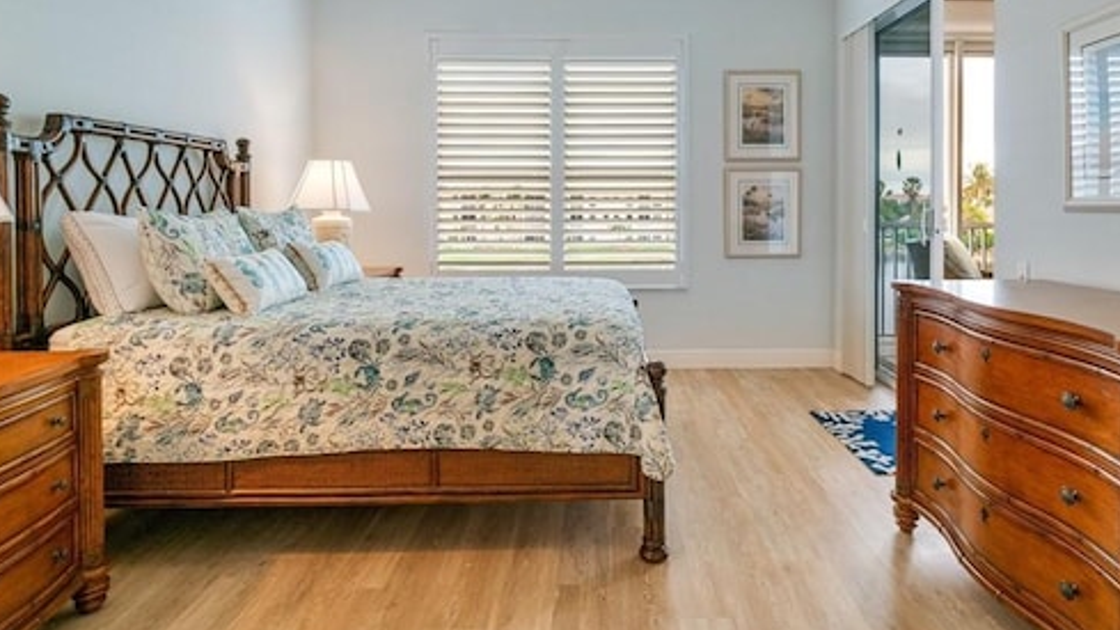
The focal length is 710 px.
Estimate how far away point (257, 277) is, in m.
2.574
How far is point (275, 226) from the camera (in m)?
3.352
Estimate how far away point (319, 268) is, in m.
3.234
